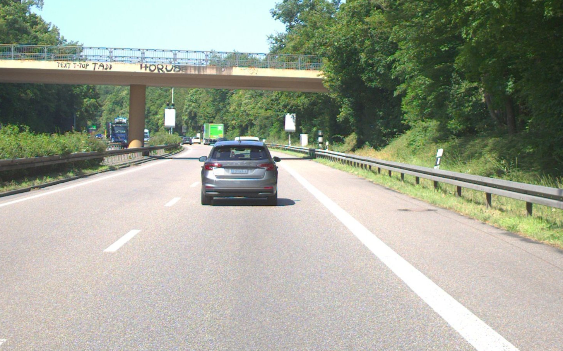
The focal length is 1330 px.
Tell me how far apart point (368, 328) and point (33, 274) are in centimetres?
506

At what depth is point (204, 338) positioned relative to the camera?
1019 centimetres

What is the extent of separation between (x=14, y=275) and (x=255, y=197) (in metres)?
13.7

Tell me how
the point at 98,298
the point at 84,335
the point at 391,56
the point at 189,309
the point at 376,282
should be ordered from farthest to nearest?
the point at 391,56, the point at 376,282, the point at 98,298, the point at 189,309, the point at 84,335

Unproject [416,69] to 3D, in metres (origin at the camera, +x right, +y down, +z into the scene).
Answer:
(7.46, -5.85, 73.45)

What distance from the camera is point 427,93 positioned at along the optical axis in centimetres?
6822

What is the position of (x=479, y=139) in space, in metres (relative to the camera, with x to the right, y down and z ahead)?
(7.99, -1.44, 53.71)

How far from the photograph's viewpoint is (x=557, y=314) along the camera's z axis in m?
11.7

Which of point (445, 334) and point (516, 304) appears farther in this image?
point (516, 304)

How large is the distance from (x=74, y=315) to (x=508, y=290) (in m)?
4.69

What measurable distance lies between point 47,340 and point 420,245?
32.9 feet

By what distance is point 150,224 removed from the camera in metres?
23.2

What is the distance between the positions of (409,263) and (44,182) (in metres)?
24.6

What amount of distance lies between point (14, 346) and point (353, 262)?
7.48 meters

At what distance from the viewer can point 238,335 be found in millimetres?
10400

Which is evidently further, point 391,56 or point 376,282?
point 391,56

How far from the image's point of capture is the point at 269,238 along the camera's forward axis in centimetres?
1986

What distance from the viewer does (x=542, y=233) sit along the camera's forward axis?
20310 millimetres

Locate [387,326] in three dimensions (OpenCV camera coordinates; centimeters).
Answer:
(88, 126, 1110)

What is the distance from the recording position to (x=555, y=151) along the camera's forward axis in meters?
34.7

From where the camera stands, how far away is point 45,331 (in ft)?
34.2

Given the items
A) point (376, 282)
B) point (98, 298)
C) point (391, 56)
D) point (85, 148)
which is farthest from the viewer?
point (391, 56)

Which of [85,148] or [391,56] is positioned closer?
[85,148]
